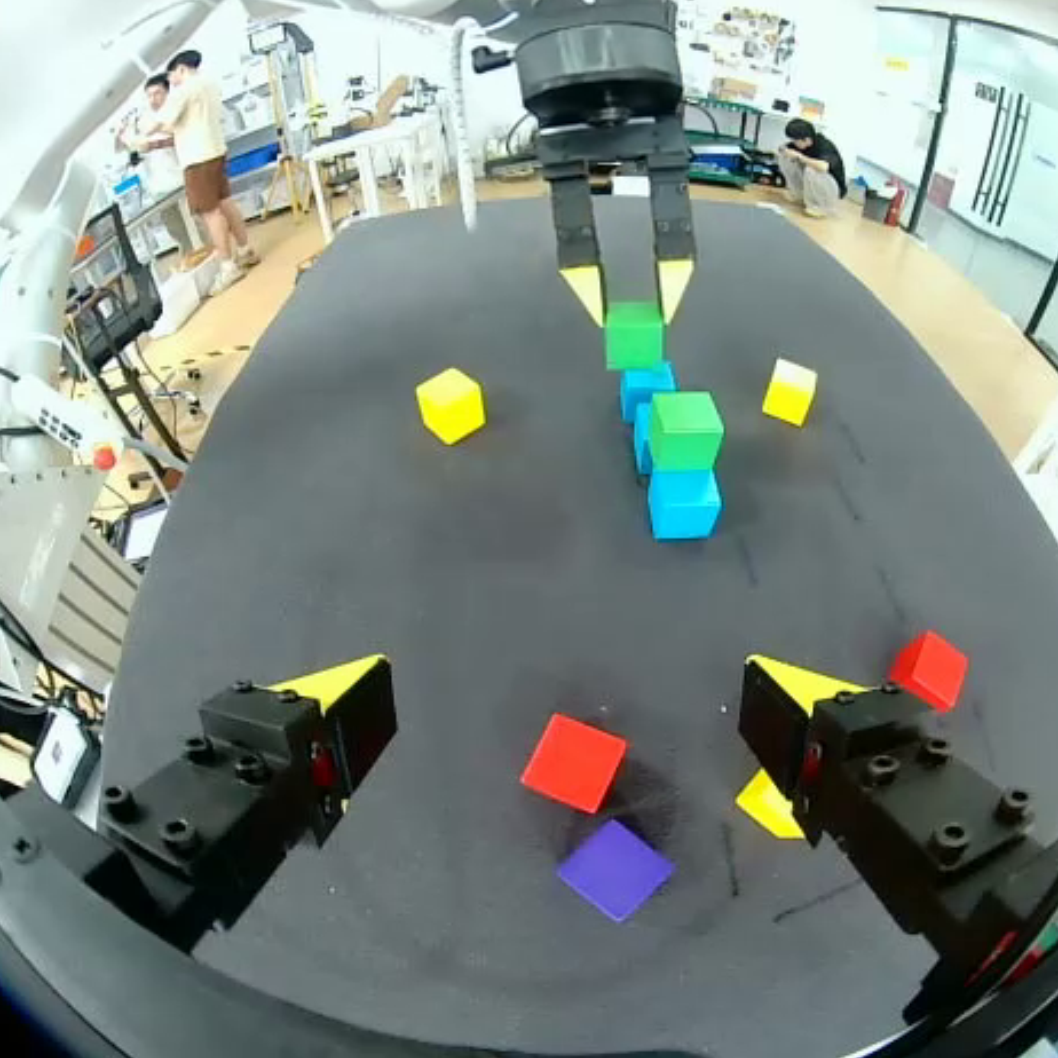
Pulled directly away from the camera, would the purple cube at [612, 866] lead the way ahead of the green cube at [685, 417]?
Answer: no
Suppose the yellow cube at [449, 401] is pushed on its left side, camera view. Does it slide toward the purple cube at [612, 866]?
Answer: yes
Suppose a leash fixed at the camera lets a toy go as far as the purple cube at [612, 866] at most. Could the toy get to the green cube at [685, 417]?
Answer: no
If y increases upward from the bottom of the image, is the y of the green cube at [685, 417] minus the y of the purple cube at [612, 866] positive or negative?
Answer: positive
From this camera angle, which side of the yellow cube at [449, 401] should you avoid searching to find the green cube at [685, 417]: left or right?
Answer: left
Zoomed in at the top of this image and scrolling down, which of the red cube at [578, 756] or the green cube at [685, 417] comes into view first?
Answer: the green cube
